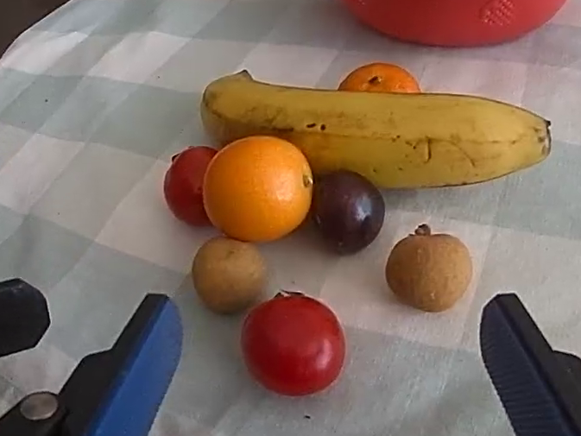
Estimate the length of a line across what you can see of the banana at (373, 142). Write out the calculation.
Real size ≈ 3.2 cm
Edges: (370, 179), (379, 92)
Size in the image = √((379 - 370)² + (179 - 92)²) = 87 px
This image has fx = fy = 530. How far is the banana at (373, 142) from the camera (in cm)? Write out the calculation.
Depth = focal length × real size / size in the image = 530 × 3.2 / 87 = 19.5 cm
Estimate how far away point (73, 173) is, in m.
0.254
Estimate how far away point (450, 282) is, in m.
0.155
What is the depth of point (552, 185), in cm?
19.9
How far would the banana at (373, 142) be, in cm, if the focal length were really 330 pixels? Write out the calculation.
Depth = focal length × real size / size in the image = 330 × 3.2 / 87 = 12.1 cm
